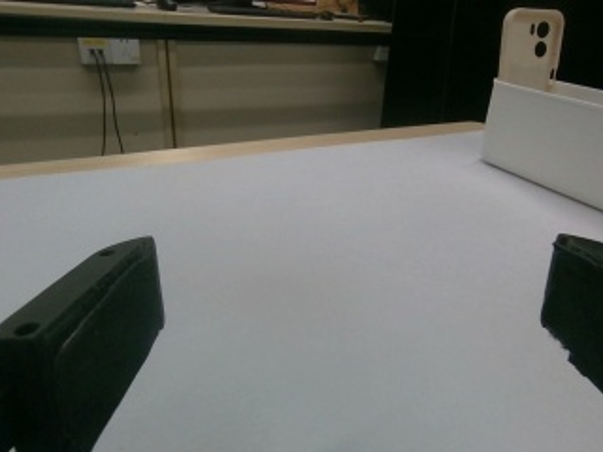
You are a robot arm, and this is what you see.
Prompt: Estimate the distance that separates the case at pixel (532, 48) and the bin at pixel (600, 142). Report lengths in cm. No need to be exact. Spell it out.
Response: Sixteen centimetres

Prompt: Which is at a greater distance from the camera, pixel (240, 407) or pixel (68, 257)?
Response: Pixel (68, 257)

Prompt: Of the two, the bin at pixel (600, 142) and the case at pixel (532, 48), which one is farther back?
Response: The case

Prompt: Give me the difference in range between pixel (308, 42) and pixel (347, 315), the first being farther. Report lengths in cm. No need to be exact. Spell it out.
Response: One hundred centimetres

